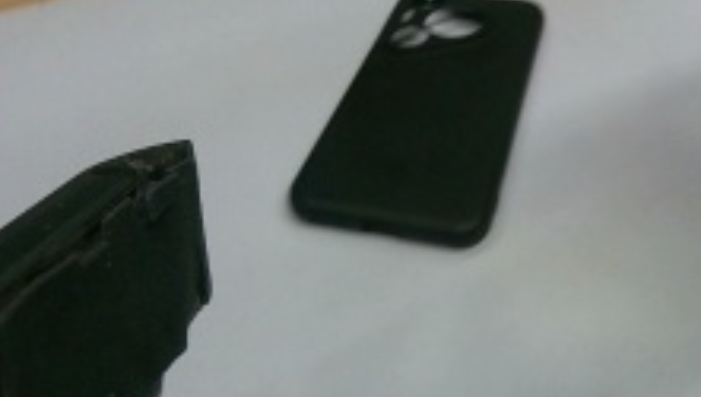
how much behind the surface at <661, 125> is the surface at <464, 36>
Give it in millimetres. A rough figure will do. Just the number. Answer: 43
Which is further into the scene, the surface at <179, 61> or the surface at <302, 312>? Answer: surface at <179, 61>
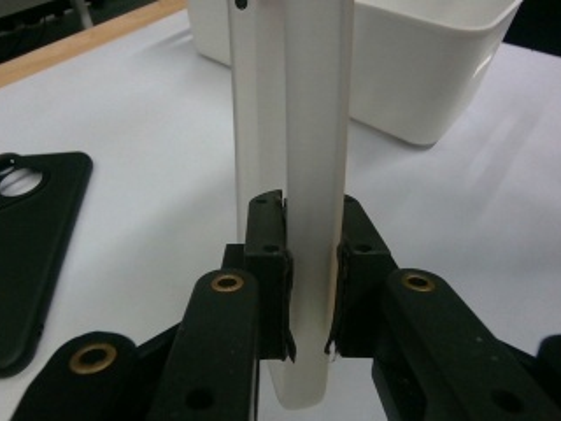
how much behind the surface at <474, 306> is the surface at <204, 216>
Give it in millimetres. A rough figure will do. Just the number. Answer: 39
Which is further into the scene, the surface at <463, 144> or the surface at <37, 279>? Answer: surface at <463, 144>
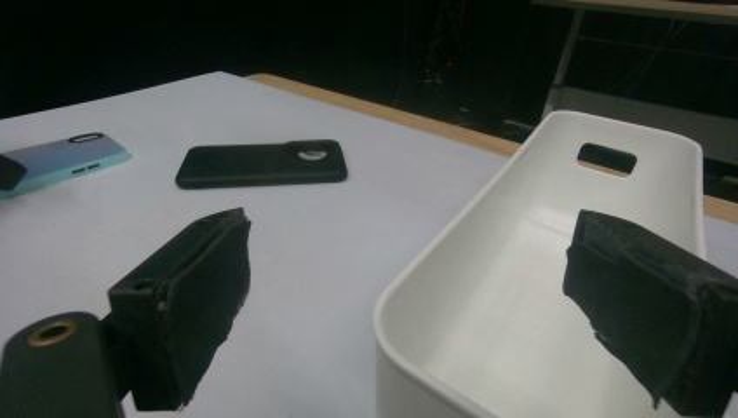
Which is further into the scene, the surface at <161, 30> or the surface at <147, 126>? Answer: surface at <161, 30>
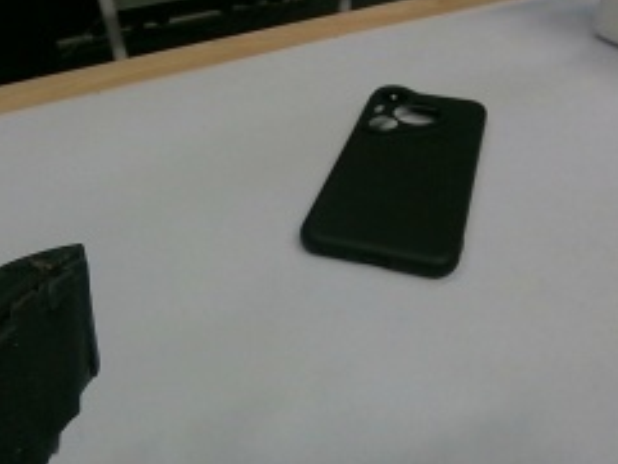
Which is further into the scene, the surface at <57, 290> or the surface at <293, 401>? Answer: surface at <293, 401>
